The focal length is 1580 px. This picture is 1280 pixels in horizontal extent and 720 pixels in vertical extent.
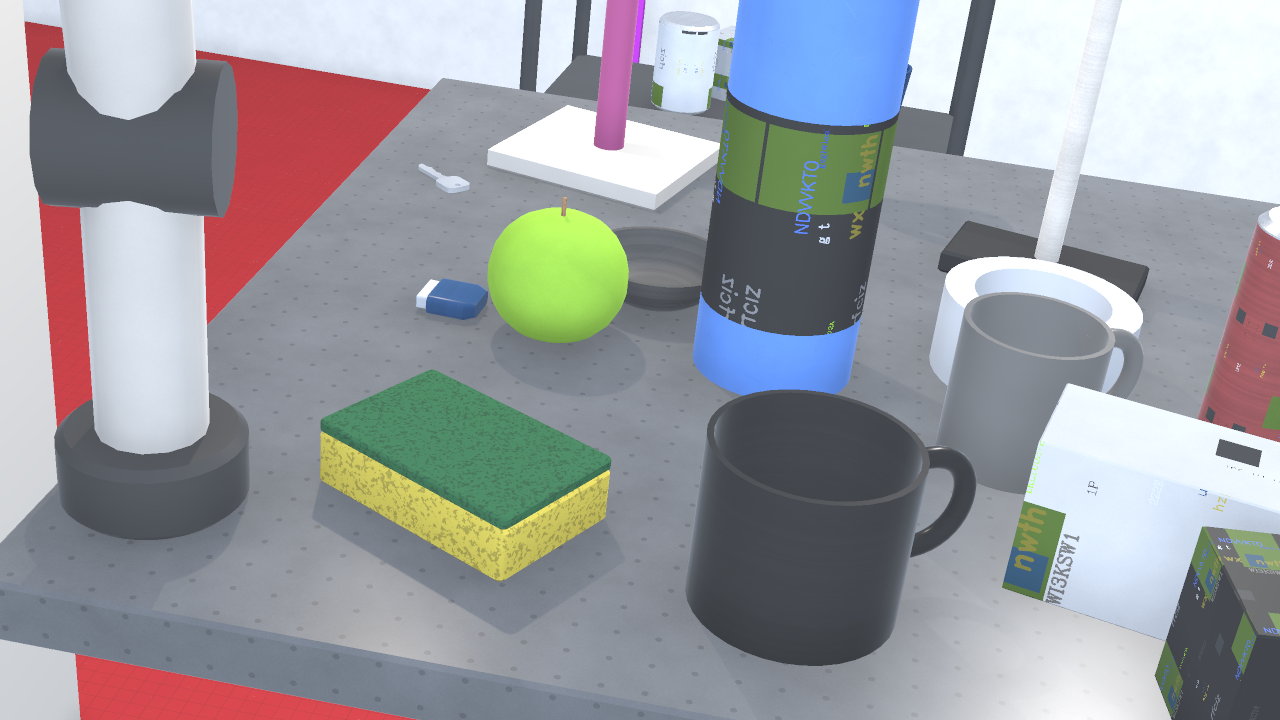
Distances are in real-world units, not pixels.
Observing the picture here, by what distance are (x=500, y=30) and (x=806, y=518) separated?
2.987m

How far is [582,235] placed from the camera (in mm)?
839

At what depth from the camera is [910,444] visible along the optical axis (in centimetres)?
66.2

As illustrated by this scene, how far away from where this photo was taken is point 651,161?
1.098 metres

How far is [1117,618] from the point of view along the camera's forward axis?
688 mm

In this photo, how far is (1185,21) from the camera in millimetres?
3161

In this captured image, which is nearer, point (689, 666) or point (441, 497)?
point (689, 666)

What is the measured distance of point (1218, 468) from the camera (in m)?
0.665

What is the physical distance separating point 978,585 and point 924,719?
0.103m

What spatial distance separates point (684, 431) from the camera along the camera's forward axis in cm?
80.2

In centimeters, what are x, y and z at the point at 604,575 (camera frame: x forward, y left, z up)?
(68.4, 1.5, -9.3)

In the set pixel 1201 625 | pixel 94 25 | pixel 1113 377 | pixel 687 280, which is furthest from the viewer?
pixel 687 280

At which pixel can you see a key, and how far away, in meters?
(445, 181), 1.057 meters

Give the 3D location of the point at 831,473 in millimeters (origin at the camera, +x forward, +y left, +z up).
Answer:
(701, -85, -50)

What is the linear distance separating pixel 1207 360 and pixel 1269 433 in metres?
0.144

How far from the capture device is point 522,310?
2.754 feet

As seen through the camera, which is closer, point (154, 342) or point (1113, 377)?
point (154, 342)

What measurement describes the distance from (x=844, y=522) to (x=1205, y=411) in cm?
30.4
